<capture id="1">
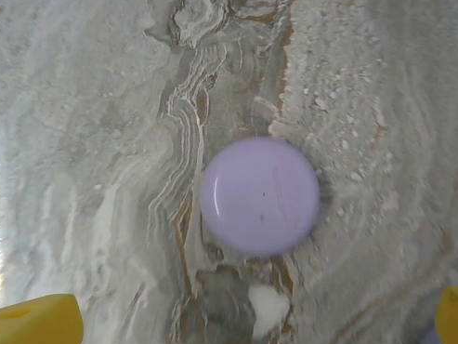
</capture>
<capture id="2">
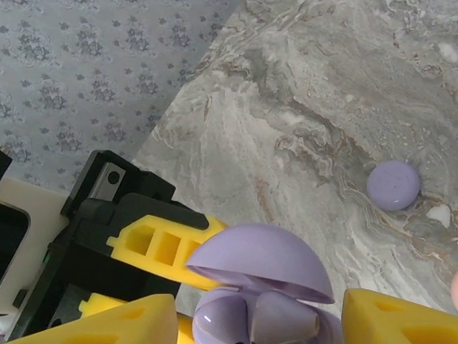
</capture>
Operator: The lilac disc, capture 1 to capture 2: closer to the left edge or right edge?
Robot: right edge
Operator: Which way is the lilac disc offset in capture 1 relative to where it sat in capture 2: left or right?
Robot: left
